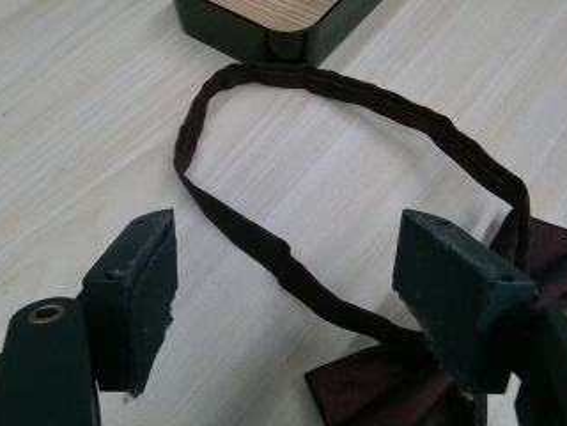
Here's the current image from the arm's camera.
> How far back from the lens is the point at <172, 43>?
roughly 225 mm
> Which is the more faraway one, the point at <85, 139> or the point at <224, 371>?
the point at <85, 139>
> What's the range from the camera to the point at <202, 409>?
roughly 137 mm
> Can you tell me whether the point at <390, 220> or the point at <29, 52> is closer to the camera?
the point at <390, 220>
> Estimate the camera's range to the point at <419, 260>.
roughly 95 mm
